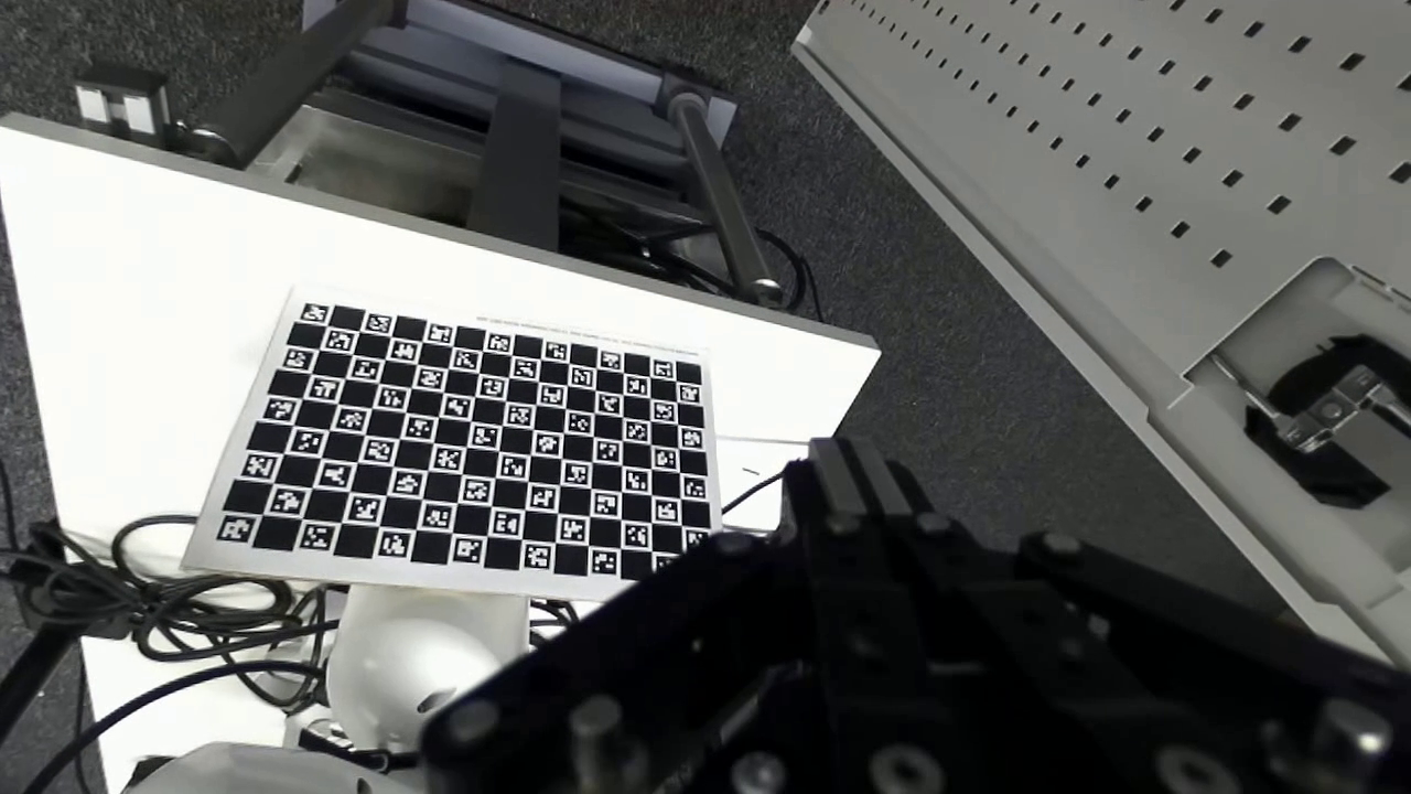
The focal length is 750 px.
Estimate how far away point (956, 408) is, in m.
1.745
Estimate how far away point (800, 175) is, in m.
1.328
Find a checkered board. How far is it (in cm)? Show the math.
Position in the image: (477, 455)
Endpoints: (234, 431), (715, 483)
Size in the image = sqrt((715 - 234)^2 + (483 - 431)^2) = 484 px
Physical size ≈ 29.8 cm
Distance from the camera = focal length * physical size / size in the image = 750 * 29.8 / 484 = 46.2 cm
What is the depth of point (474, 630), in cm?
42.2
